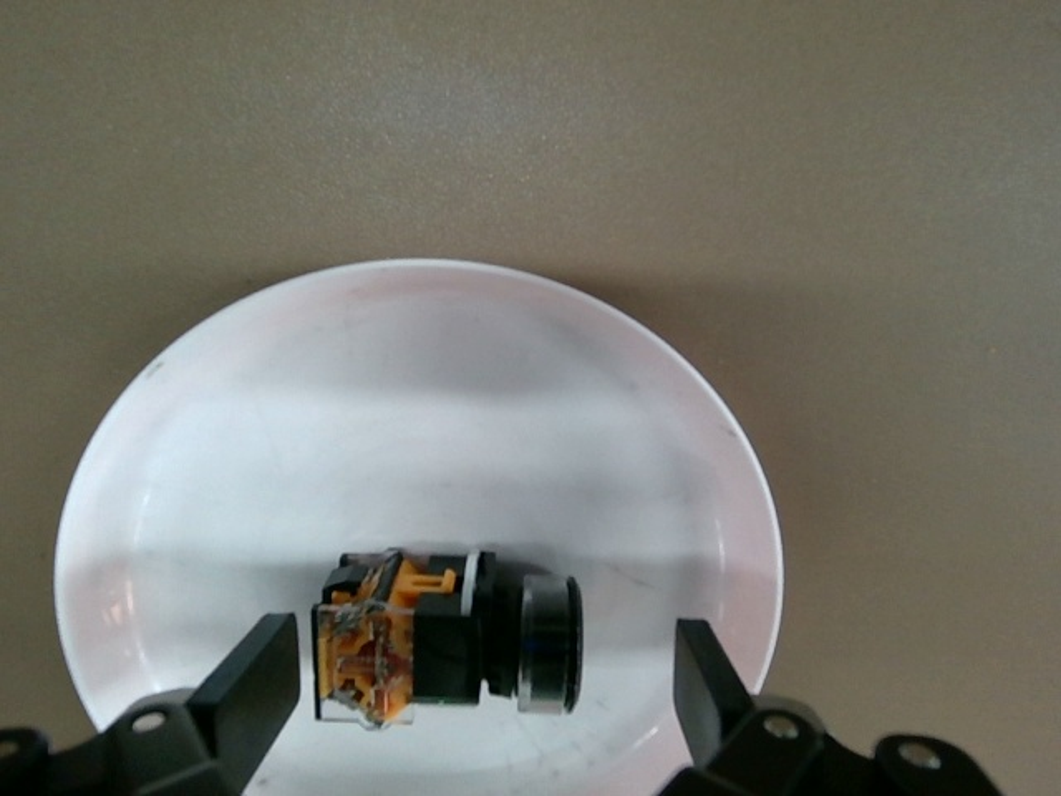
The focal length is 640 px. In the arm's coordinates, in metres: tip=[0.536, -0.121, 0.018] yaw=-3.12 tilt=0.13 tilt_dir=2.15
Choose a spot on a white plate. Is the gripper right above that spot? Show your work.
White plate: at (425, 405)
Going straight down, the gripper lands at: (492, 634)
Offset right in the image ≈ -0.015 m
Offset up in the image ≈ 0.055 m
Image right, in the arm's axes = (cos(yaw), sin(yaw)) = (cos(-3.12), sin(-3.12)) = (-1.000, -0.022)
Image up, in the arm's axes = (-sin(yaw), cos(yaw)) = (0.022, -1.000)
Move = offset right × image right + offset up × image up = -0.015 × (-1.000, -0.022) + 0.055 × (0.022, -1.000) = (0.016, -0.055) m
Goal = tip + move = (0.536, -0.121) + (0.016, -0.055) = (0.552, -0.176) m
Length of the move = √(0.016² + (-0.055)²) = 0.057 m
Lined up (within 0.02 m)? 0.057 ≥ 0.02, so no
